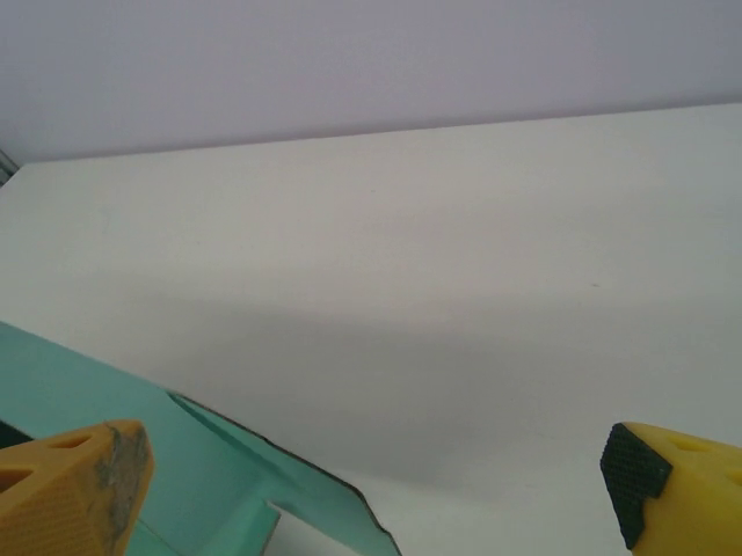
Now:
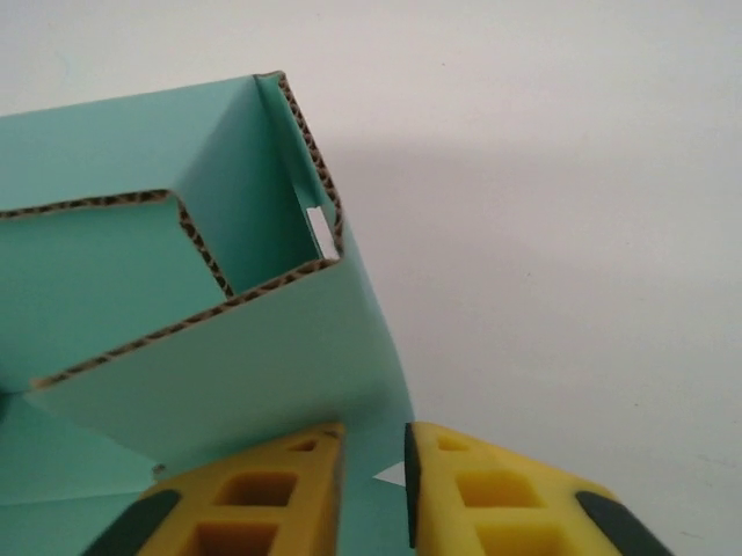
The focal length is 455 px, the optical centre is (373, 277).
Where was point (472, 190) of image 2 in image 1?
[392, 275]
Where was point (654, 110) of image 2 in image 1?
[515, 207]
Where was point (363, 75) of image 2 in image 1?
[318, 202]
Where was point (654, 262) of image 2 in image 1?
[513, 310]
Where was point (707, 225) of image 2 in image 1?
[549, 281]
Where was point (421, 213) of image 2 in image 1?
[358, 294]
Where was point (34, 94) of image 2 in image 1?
[84, 237]
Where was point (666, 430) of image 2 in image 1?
[519, 420]
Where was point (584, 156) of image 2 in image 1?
[468, 244]
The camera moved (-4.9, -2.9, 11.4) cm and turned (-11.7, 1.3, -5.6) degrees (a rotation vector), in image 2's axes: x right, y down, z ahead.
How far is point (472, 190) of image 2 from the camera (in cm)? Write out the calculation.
In image 1: (392, 275)
Lens distortion: small
Corrected for the turn = (392, 275) rotated by (11.7, -1.3, 5.6) degrees = (387, 182)
Shift in x = 387 - 472 = -85 px
Pixels from centre = 387 - 373 = 14 px
Depth = (focal length * move right - pixels from centre * move ahead) / shift = (455 * (-4.9) - 14 * 11.4) / (-85) = (-2229.5 - 159.6) / (-85) = -2389.1 / (-85) = 28.1 cm
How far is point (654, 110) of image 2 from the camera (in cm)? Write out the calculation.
In image 1: (515, 207)
Lens distortion: small
Corrected for the turn = (515, 207) rotated by (11.7, -1.3, 5.6) degrees = (522, 123)
Shift in x = 522 - 654 = -132 px
Pixels from centre = 522 - 373 = 149 px
Depth = (focal length * move right - pixels from centre * move ahead) / shift = (455 * (-4.9) - 149 * 11.4) / (-132) = (-2229.5 - 1698.6) / (-132) = -3928.1 / (-132) = 29.8 cm
